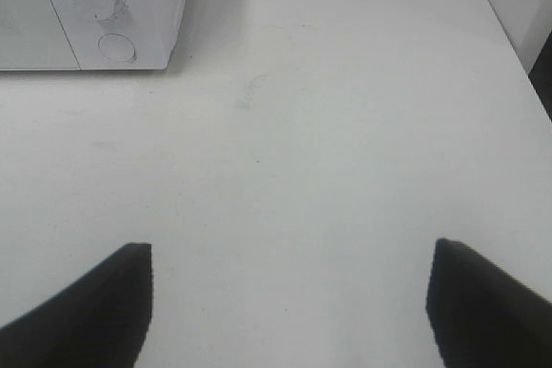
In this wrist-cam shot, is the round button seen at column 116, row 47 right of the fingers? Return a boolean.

false

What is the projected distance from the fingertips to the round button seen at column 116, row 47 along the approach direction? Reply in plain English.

Something like 15.8 inches.

